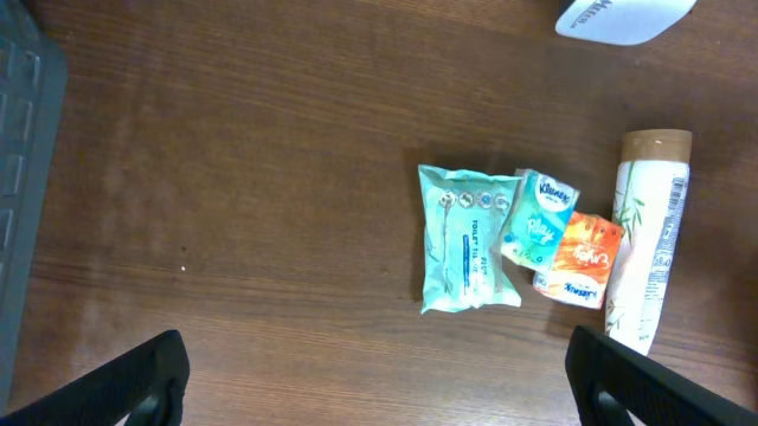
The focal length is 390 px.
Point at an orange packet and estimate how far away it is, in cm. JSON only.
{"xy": [575, 283], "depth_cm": 32.5}
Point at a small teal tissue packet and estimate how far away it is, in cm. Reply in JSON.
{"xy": [467, 195], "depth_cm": 30.5}
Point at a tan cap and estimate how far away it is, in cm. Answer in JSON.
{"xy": [661, 143], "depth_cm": 30.7}
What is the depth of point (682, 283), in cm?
36.3
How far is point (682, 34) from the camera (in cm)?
35.4
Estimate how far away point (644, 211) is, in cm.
30.7
